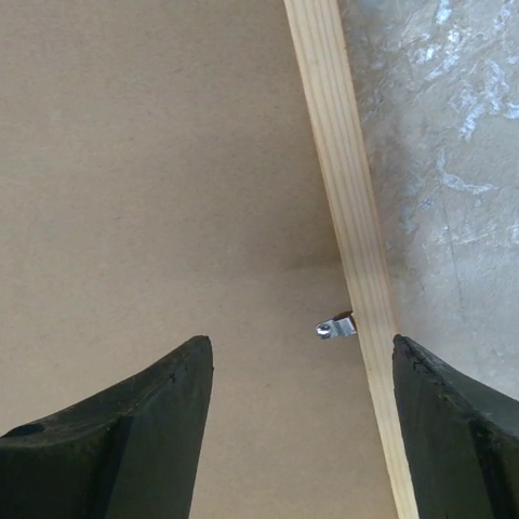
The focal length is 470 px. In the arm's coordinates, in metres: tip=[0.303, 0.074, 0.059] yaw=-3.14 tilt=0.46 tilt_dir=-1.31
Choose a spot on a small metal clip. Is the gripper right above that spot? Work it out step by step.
Small metal clip: at (338, 327)
Where the gripper would land: (316, 291)
Error right in the image ~ 0.010 m
Error up in the image ~ -0.015 m
Image right, in the arm's axes = (cos(yaw), sin(yaw)) = (cos(-3.14), sin(-3.14)) = (-1.000, -0.002)
Image up, in the arm's axes = (-sin(yaw), cos(yaw)) = (0.002, -1.000)
Move = error right * image right + error up * image up = 0.010 * (-1.000, -0.002) + (-0.015) * (0.002, -1.000) = (-0.010, 0.015) m
Target = tip + move = (0.303, 0.074) + (-0.010, 0.015) = (0.293, 0.089) m
Distance to move = sqrt((-0.010)**2 + 0.015**2) = 0.018 m
Lined up (within 0.02 m)? 0.018 < 0.02, so yes
